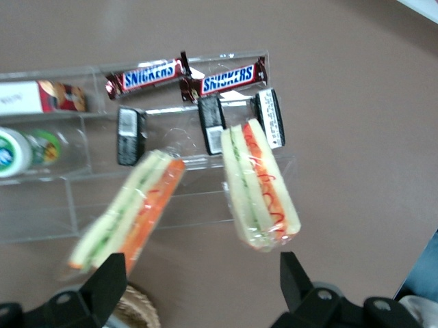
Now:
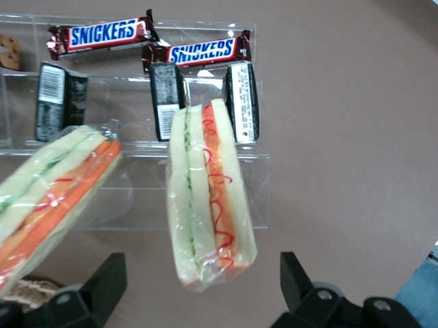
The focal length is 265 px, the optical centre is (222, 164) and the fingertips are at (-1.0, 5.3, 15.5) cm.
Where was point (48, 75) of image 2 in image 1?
[125, 116]
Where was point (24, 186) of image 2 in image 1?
[130, 198]
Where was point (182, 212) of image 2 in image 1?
[244, 203]
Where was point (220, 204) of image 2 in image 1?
[270, 195]
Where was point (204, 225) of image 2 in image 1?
[262, 210]
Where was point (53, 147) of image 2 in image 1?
[140, 168]
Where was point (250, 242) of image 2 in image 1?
[295, 218]
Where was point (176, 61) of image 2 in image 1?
[209, 89]
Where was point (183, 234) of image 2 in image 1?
[247, 217]
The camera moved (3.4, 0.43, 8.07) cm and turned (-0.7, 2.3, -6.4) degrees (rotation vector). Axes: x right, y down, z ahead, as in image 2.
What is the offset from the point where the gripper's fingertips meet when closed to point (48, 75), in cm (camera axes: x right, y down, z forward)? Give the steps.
Same point in image 1: (125, 116)
Lens distortion: small
Corrected for the turn = (125, 116) rotated by (0.7, -2.3, 6.4) degrees = (119, 101)
Parallax in x = 119 - 48 = 71 px
Pixels from centre = 119 - 222 = -103 px
Depth = (focal length × move right - pixels from centre × move ahead) / parallax = (265 × 3.4 - (-103) × 8.07) / 71 = (901 - (-831.21)) / 71 = 1732.21 / 71 = 24.4 cm
Right of the camera ≈ -16.2 cm
Down from the camera ≈ -8.3 cm
From the fingertips = (right, down, depth) - fingertips = (-16.2, -8.3, 24.4) - (-1.0, 5.3, 15.5) = (-15.2, -13.6, 8.9) cm
Is that point where the fingertips would close? no
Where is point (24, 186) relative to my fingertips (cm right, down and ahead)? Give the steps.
Same point in image 1: (130, 198)
Lens distortion: small
Corrected for the turn = (130, 198) rotated by (0.7, -2.3, 6.4) degrees = (115, 184)
Parallax in x = 115 - 24 = 91 px
Pixels from centre = 115 - 222 = -107 px
Depth = (focal length × move right - pixels from centre × move ahead) / parallax = (265 × 3.4 - (-107) × 8.07) / 91 = (901 - (-863.49)) / 91 = 1764.49 / 91 = 19.4 cm
Right of the camera ≈ -14.7 cm
Down from the camera ≈ 1.7 cm
From the fingertips = (right, down, depth) - fingertips = (-14.7, 1.7, 19.4) - (-1.0, 5.3, 15.5) = (-13.7, -3.6, 3.9) cm
Is that point where the fingertips would close? no
